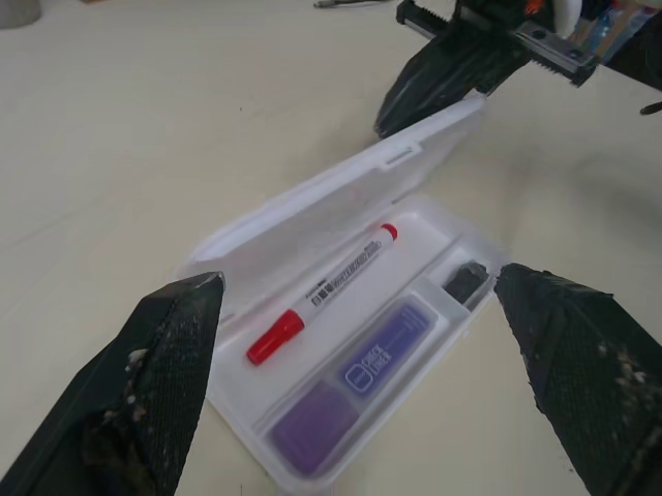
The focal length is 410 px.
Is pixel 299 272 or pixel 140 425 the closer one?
pixel 140 425

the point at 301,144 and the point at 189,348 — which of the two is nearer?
the point at 189,348

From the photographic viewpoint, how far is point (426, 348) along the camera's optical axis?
0.773ft

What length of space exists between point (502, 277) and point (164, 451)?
0.275 ft

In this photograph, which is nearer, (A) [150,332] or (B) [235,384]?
(A) [150,332]

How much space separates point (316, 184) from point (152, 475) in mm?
130

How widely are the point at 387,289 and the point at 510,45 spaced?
0.484 feet

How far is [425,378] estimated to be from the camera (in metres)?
0.231

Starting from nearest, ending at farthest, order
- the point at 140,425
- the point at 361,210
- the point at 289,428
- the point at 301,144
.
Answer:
1. the point at 140,425
2. the point at 289,428
3. the point at 361,210
4. the point at 301,144

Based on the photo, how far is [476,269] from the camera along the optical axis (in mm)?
271

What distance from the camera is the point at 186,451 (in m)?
0.075

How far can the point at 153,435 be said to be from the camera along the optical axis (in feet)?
0.206

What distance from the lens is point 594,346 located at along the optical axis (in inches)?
2.66

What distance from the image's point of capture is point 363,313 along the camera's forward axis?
239 millimetres

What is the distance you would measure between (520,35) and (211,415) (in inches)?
9.41

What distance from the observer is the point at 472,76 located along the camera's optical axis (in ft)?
0.690

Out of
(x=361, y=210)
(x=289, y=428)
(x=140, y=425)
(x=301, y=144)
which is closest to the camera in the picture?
(x=140, y=425)

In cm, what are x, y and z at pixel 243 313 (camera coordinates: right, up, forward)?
(-4.7, -3.4, 22.0)

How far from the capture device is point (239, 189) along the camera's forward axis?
290mm

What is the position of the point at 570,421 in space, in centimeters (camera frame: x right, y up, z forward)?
(4.3, -3.1, 7.4)

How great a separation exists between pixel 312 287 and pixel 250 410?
0.075 meters

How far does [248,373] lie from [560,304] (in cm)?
16.4

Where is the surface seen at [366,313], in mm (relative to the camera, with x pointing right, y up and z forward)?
(21, -37, 240)
